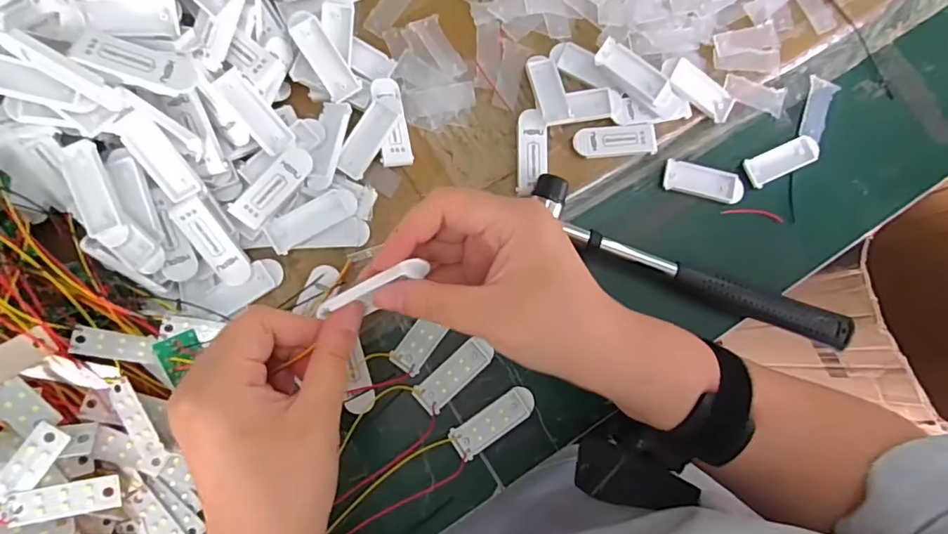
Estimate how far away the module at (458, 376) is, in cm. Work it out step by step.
Edge pixels: (421, 405), (486, 342)
Actual span ≈ 5.8 cm
Span in the image = sqrt((486 - 421)^2 + (405 - 342)^2) = 91 px
Focal length ≈ 530 px
Depth = focal length * actual span / span in the image = 530 * 5.8 / 91 = 33.8 cm
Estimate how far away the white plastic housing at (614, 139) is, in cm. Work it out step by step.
Edge pixels: (572, 144), (656, 138)
Actual span ≈ 5.9 cm
Span in the image = sqrt((656 - 572)^2 + (144 - 138)^2) = 84 px
Depth = focal length * actual span / span in the image = 530 * 5.9 / 84 = 37.2 cm
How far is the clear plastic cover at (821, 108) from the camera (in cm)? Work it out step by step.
Edge pixels: (826, 80), (804, 135)
Actual span ≈ 4.4 cm
Span in the image = sqrt((826 - 804)^2 + (135 - 80)^2) = 59 px
Depth = focal length * actual span / span in the image = 530 * 4.4 / 59 = 39.5 cm
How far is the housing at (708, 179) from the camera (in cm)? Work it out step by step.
Edge pixels: (663, 173), (744, 191)
Actual span ≈ 5.9 cm
Span in the image = sqrt((744 - 663)^2 + (191 - 173)^2) = 83 px
Depth = focal length * actual span / span in the image = 530 * 5.9 / 83 = 37.7 cm
